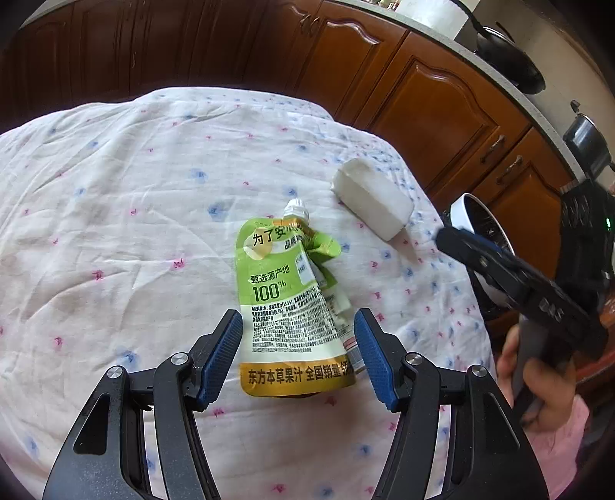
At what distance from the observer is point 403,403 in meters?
0.06

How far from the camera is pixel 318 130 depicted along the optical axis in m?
0.28

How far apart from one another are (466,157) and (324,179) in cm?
54.3

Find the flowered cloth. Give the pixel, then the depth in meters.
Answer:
(135, 231), 0.137 meters

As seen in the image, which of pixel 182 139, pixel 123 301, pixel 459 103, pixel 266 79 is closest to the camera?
pixel 123 301

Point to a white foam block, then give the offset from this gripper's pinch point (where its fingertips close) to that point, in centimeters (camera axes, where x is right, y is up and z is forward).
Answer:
(371, 200), offset (6.5, 8.0, 6.4)

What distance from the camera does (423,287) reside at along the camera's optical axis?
20.1cm

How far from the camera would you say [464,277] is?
0.23 m

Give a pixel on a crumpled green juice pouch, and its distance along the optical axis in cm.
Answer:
[292, 300], 12.2 cm

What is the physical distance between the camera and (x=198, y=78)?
101.6 cm

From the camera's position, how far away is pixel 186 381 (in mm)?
68

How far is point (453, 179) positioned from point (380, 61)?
0.45 meters

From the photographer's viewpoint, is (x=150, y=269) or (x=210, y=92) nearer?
(x=150, y=269)

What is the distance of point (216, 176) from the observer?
186 mm

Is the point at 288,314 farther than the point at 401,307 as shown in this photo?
No

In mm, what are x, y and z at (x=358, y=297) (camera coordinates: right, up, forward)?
(47, -34, 172)

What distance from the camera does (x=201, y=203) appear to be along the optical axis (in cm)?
16.7

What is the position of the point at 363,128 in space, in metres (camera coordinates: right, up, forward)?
(0.238, 0.434, 0.728)

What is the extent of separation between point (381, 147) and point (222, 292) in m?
0.31

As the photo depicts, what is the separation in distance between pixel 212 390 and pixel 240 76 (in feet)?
5.25
